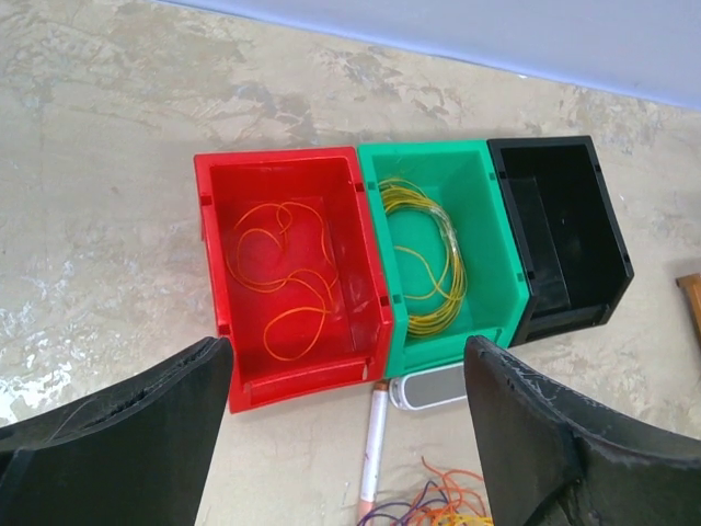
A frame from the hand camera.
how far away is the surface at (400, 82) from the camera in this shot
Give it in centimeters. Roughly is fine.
Looks like 49 centimeters.

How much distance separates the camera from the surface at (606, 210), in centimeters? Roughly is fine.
That's 43 centimeters.

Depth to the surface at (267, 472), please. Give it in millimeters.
Depth: 365 millimeters.

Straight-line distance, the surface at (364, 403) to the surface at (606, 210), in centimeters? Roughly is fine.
Around 28 centimeters.

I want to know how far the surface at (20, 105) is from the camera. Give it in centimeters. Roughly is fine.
Roughly 38 centimeters from the viewpoint.

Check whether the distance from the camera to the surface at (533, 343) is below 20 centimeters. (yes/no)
no

